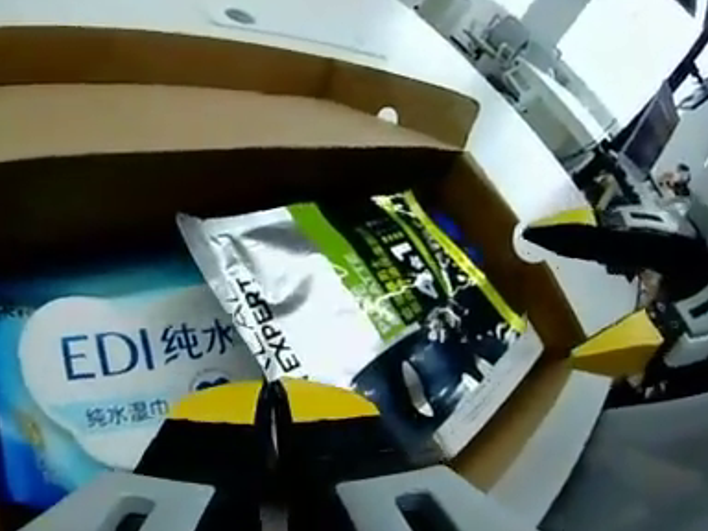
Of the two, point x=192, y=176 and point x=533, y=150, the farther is point x=533, y=150.
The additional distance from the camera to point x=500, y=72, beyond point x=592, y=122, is 153.9 cm.
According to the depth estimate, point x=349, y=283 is 15.9 cm from the camera.
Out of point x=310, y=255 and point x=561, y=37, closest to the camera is point x=310, y=255.
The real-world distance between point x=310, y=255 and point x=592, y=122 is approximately 302.2 cm.
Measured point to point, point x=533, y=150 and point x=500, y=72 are 396.8 cm apart.
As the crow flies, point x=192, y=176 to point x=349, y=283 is 7.5 cm.
